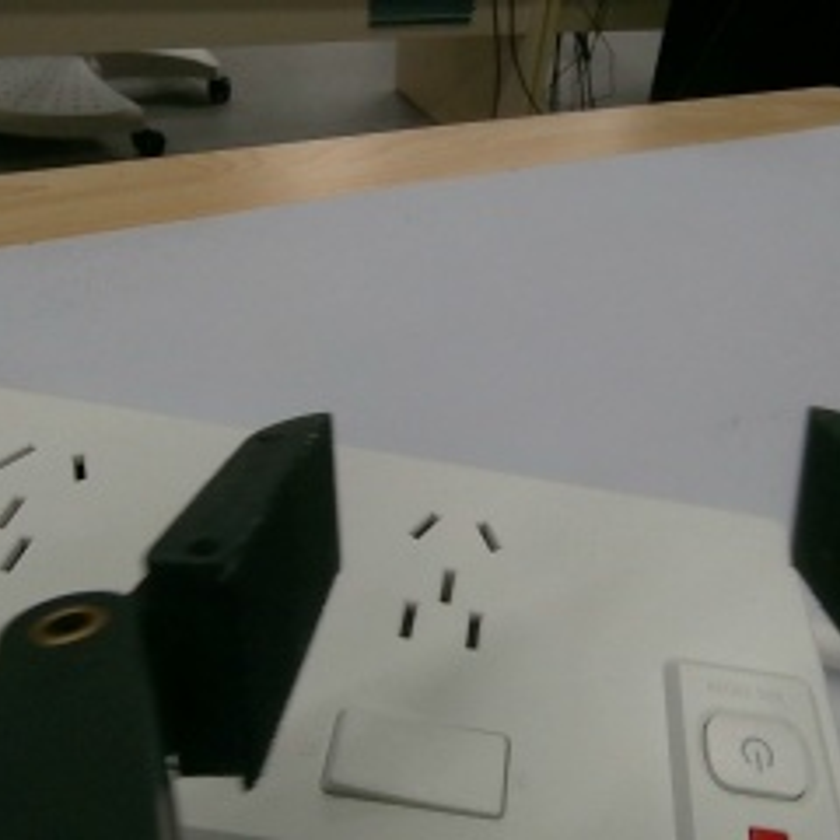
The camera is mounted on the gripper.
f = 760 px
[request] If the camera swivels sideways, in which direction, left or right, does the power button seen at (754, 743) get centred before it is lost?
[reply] Right.
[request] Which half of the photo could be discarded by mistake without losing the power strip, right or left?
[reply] Left.
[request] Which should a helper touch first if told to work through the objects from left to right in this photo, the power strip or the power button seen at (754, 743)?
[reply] The power strip.
